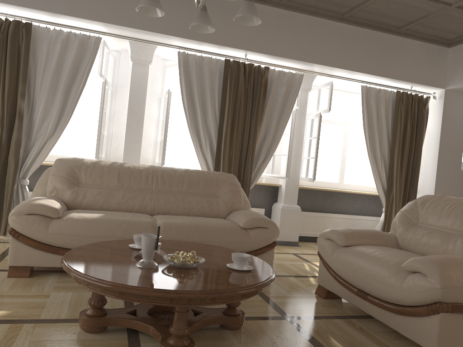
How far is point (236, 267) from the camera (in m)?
2.21
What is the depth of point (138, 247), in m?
2.22
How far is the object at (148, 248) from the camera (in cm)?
208.1
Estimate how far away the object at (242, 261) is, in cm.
220.8
